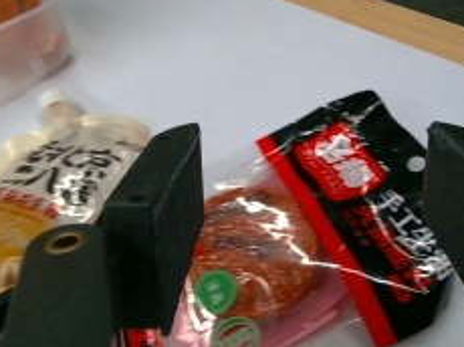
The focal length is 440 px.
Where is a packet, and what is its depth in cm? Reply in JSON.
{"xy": [319, 243], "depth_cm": 18.1}
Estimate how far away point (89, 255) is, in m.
0.063
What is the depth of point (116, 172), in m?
0.229
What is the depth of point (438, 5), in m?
1.625
